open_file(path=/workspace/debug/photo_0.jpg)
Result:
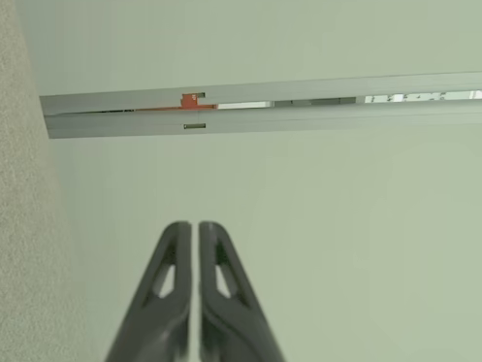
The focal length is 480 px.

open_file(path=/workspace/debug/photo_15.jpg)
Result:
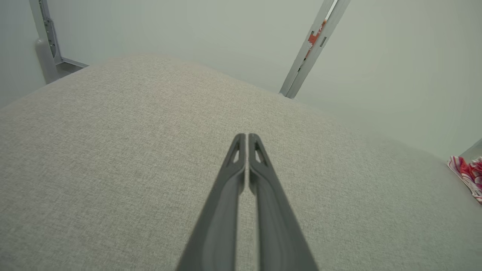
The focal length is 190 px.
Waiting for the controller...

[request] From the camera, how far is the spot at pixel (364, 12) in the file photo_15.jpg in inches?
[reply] 23.1 in or so.
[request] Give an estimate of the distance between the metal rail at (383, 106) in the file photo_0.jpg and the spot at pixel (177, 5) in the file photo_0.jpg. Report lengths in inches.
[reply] That's roughly 13.7 in.
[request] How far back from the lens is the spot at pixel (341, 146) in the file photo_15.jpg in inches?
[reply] Its depth is about 13.7 in.
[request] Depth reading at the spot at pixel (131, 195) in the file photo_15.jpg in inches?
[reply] 6.9 in, roughly.
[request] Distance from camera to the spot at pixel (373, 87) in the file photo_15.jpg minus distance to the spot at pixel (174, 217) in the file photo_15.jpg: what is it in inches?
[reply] by 21.9 in
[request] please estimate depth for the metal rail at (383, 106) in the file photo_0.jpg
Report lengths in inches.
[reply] Looks like 30.2 in.
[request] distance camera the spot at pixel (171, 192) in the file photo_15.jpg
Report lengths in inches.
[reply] About 7.4 in from the camera.
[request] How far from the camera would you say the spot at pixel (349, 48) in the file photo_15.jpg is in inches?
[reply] Its depth is about 25.9 in.
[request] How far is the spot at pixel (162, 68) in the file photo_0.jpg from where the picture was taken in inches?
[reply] That's 27.8 in.
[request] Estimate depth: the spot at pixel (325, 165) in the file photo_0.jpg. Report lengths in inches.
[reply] Estimated at 31.8 in.
